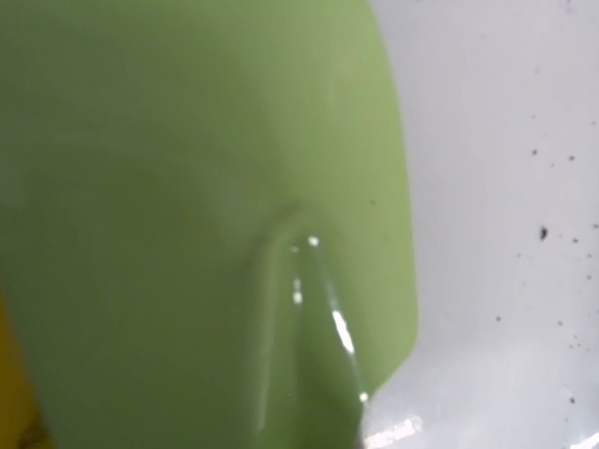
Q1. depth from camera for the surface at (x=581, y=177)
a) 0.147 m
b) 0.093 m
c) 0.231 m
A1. b) 0.093 m

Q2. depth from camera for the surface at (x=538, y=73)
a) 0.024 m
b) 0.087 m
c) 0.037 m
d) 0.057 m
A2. b) 0.087 m

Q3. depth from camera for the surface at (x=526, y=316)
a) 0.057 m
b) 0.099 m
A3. b) 0.099 m

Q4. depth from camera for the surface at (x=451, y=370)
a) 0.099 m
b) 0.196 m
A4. a) 0.099 m

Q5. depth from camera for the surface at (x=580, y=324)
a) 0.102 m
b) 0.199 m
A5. a) 0.102 m

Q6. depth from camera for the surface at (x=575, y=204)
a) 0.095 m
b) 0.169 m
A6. a) 0.095 m

